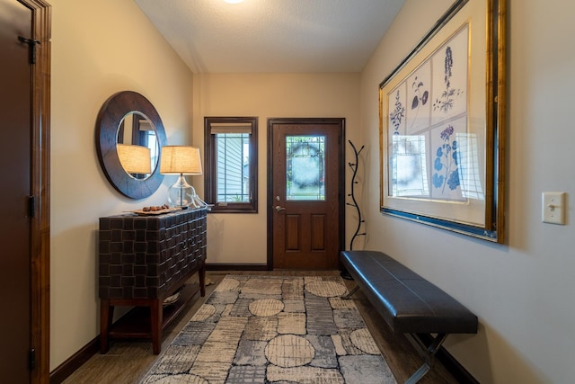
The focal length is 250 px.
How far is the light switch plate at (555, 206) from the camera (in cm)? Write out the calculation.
Edges: (554, 191), (554, 224)
Actual size ~ 12.6 cm
Size in pixels = 224 - 191 = 33 px
Depth = focal length * actual size / size in pixels = 250 * 12.6 / 33 = 95.5 cm
